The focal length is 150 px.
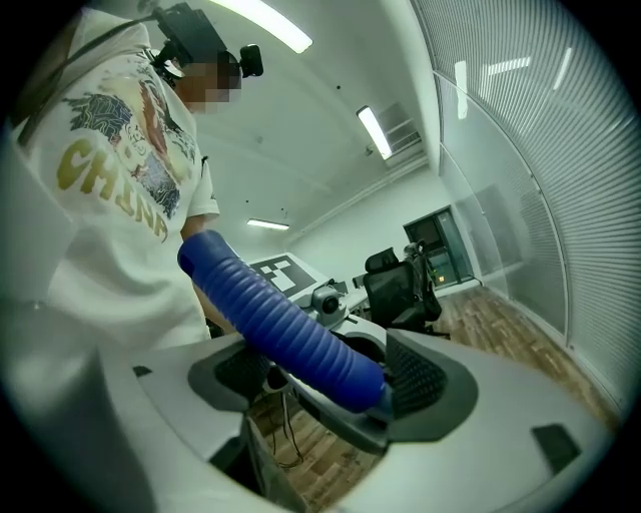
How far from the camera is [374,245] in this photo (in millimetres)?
3919

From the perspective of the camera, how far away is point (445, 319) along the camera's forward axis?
1809 millimetres

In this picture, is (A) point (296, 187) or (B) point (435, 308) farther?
(A) point (296, 187)

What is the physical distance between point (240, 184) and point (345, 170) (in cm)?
260.5

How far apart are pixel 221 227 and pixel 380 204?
4.493 m

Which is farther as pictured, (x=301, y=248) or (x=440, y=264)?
(x=301, y=248)

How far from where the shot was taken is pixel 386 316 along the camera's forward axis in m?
1.235

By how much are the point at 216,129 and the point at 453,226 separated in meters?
5.156

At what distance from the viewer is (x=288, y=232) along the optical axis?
5.574 meters

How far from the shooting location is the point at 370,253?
157.01 inches

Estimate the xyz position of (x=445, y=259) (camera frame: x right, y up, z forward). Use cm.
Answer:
(298.0, -13.0, 309.5)

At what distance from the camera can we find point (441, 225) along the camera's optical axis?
3.093 metres

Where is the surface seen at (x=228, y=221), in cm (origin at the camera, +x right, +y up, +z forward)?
(-278.4, 93.8, 396.9)

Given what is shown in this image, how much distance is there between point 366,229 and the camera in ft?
13.218

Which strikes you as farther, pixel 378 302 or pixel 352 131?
pixel 352 131

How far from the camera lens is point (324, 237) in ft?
15.728

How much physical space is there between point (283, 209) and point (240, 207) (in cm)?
127.5

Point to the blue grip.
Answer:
[285,322]
